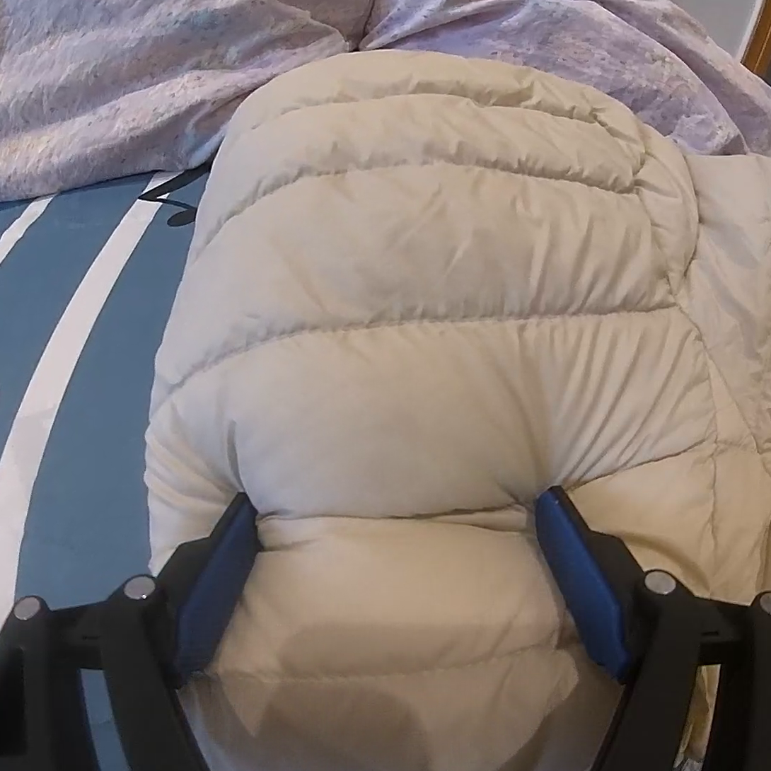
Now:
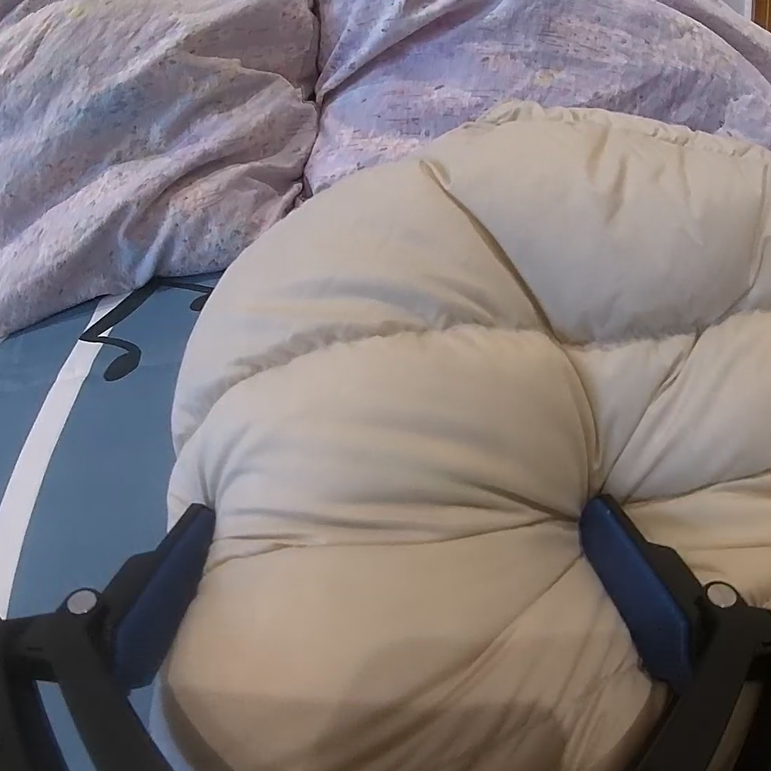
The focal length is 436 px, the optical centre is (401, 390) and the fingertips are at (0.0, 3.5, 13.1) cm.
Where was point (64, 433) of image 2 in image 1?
[128, 266]
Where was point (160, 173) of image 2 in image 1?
[235, 84]
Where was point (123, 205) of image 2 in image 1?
[200, 101]
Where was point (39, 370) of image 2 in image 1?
[100, 216]
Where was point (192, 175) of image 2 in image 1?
[256, 90]
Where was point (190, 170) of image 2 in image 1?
[258, 86]
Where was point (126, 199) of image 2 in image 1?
[204, 98]
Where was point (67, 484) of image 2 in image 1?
[128, 312]
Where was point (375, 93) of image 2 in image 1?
[407, 57]
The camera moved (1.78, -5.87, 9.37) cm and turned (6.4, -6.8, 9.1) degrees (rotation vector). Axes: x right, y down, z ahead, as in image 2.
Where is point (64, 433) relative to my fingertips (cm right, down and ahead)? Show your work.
Match in image 1: (128, 266)
Lens distortion: too large to triangulate
Depth by eye ≈ 18.2 cm
Right of the camera ≈ -18.1 cm
Down from the camera ≈ 2.4 cm
From the fingertips = (right, down, depth) − fingertips = (-18.1, 2.4, 18.2) − (0.0, 3.5, 13.1) = (-18.1, -1.1, 5.1) cm
Would closing now pinch that exact spot? no
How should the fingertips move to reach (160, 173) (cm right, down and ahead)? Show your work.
Match in image 1: (235, 84)
Lens distortion: too large to triangulate
Depth by eye ≈ 22.9 cm
Right of the camera ≈ -15.8 cm
Down from the camera ≈ -14.3 cm
From the fingertips = (right, down, depth) − fingertips = (-15.8, -14.3, 22.9) − (0.0, 3.5, 13.1) = (-15.8, -17.8, 9.8) cm
Would closing now pinch that exact spot? no
